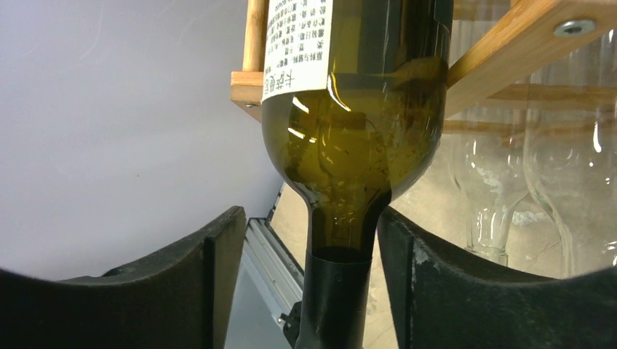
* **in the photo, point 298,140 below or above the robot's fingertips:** above
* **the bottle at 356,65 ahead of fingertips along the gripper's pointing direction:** 0.3 inches
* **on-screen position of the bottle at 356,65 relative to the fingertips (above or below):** above
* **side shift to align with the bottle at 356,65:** right: 0.6 inches
